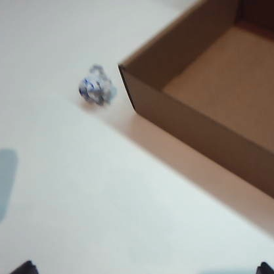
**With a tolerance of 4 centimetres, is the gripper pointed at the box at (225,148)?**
Nope.

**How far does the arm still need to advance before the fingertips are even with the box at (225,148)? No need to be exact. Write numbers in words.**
Fourteen centimetres.

